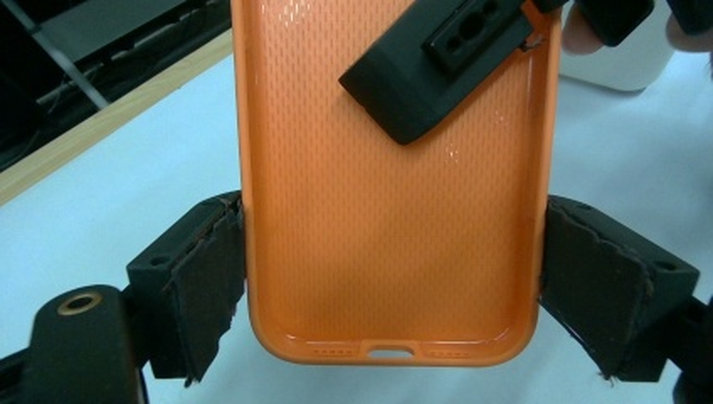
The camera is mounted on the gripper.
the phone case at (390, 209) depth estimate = 96 millimetres.
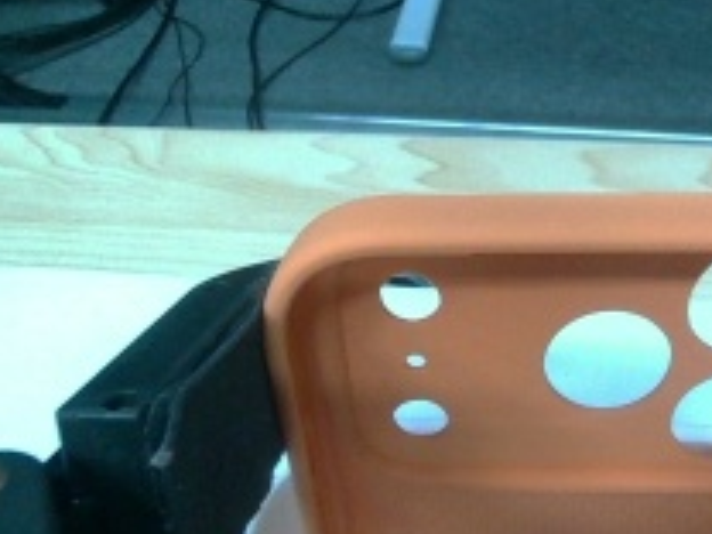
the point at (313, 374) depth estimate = 94 millimetres.
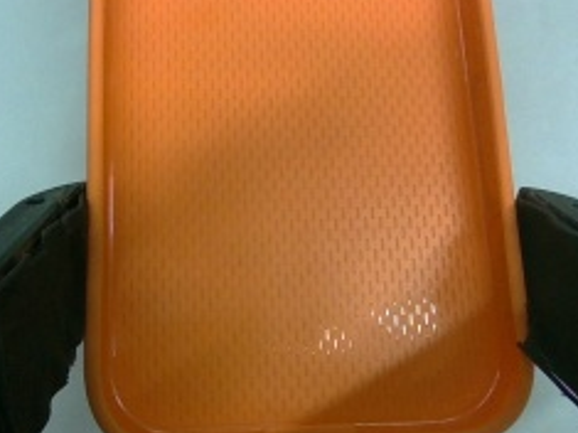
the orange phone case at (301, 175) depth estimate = 95 millimetres.
